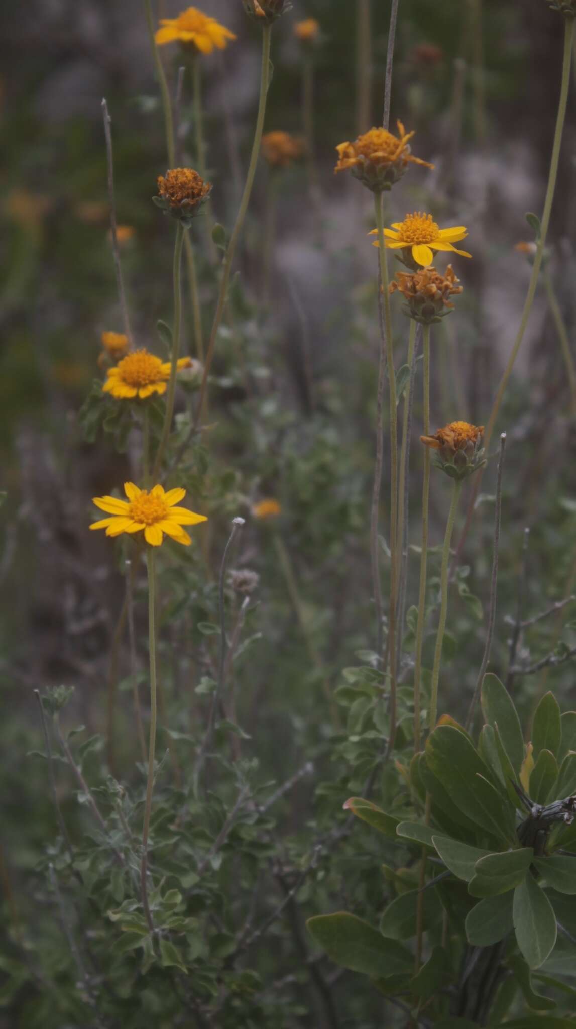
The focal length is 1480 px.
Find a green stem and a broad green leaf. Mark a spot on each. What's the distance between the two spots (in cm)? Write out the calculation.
Green stem: at (395, 465), depth ≈ 54.2 cm
Broad green leaf: at (469, 781), depth ≈ 54.7 cm
Gap in the image plane ≈ 12.0 cm
Depth gap = 54.7 - 54.2 = 0.5 cm
Straight-line distance = √(gap in the image plane² + depth gap²) = √(12.0² + 0.5²) = 12.0 cm
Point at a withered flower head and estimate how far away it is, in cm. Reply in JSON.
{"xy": [378, 158], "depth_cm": 51.4}
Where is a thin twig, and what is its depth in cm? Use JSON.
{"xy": [491, 585], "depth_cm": 55.5}
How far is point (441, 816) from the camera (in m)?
0.579
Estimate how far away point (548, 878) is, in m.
0.547
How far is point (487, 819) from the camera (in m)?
0.554
